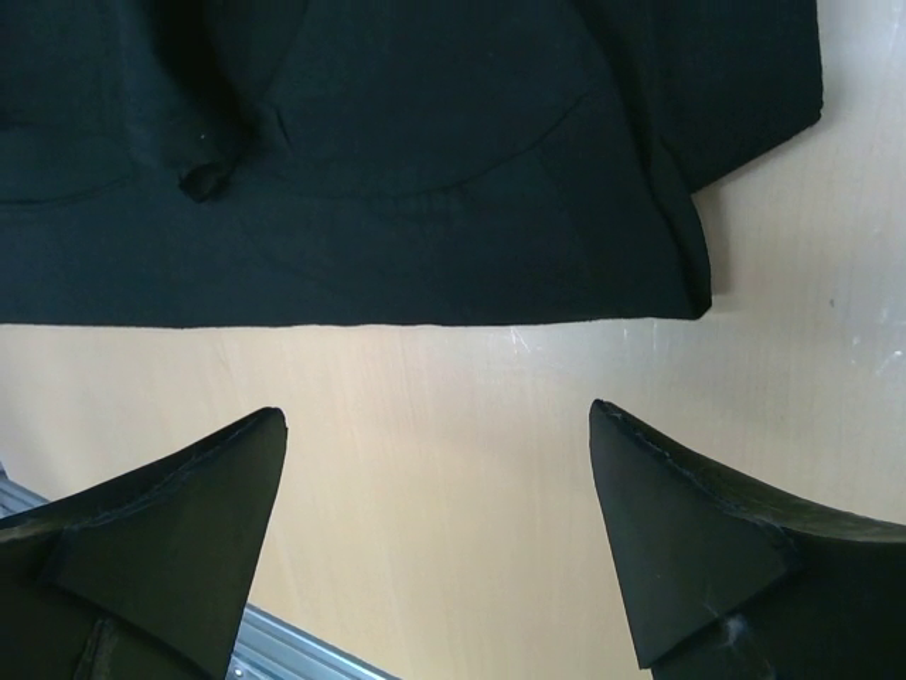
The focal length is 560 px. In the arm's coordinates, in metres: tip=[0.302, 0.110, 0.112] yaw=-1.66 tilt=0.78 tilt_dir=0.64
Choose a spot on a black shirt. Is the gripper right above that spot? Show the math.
Black shirt: at (397, 170)
Going straight down, the gripper lands at: (562, 334)
Offset right in the picture ≈ -0.070 m
Offset up in the picture ≈ 0.060 m
Picture right, in the arm's axes = (cos(yaw), sin(yaw)) = (cos(-1.66), sin(-1.66)) = (-0.089, -0.996)
Picture up, in the arm's axes = (-sin(yaw), cos(yaw)) = (0.996, -0.089)
Move = offset right · picture right + offset up · picture up = -0.070 · (-0.089, -0.996) + 0.060 · (0.996, -0.089) = (0.066, 0.064) m
Target = tip + move = (0.302, 0.110) + (0.066, 0.064) = (0.368, 0.174) m
Length of the move = √(0.066² + 0.064²) = 0.092 m
Lined up (within 0.02 m)? 0.092 ≥ 0.02, so no
